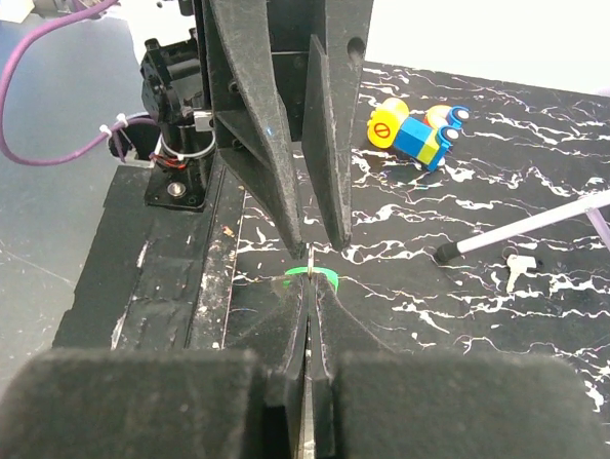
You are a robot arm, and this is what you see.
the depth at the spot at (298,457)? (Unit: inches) I'd estimate 2.8 inches.
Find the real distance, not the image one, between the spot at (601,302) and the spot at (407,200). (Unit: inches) Straight line: 10.3 inches.
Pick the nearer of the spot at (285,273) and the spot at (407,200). Looks like the spot at (285,273).
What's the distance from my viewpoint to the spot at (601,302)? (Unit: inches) About 18.5 inches.
